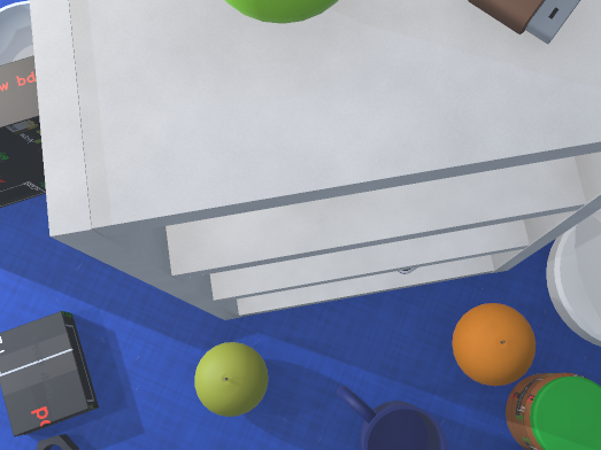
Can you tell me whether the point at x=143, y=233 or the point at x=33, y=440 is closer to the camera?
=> The point at x=143, y=233
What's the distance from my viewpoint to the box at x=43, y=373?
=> Roughly 668 millimeters
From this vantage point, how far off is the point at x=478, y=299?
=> Roughly 684 millimeters
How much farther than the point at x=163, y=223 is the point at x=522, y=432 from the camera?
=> Roughly 303 millimeters
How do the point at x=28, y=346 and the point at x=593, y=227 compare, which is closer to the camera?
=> The point at x=593, y=227
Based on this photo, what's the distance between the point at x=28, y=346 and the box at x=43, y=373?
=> Roughly 29 millimeters
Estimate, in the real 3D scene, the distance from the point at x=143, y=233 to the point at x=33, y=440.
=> Roughly 406 millimeters
